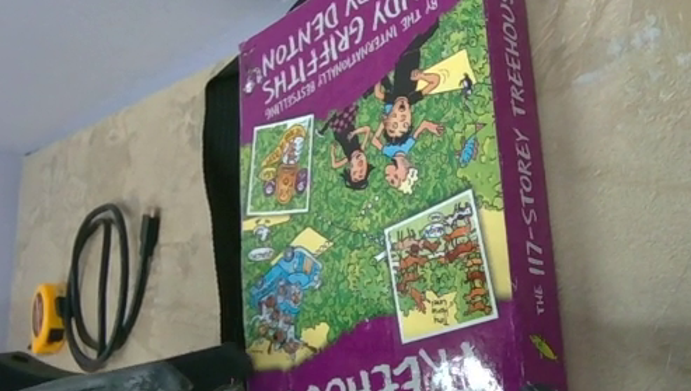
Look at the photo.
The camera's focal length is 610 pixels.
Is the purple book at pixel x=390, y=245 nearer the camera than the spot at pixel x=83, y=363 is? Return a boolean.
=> true
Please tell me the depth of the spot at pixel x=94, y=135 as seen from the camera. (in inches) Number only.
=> 21.7
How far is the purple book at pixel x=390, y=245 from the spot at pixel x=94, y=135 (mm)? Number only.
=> 429
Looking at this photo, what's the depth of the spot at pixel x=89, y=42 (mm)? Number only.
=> 382
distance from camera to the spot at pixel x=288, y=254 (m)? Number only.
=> 0.239
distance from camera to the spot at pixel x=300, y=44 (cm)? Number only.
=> 25.0
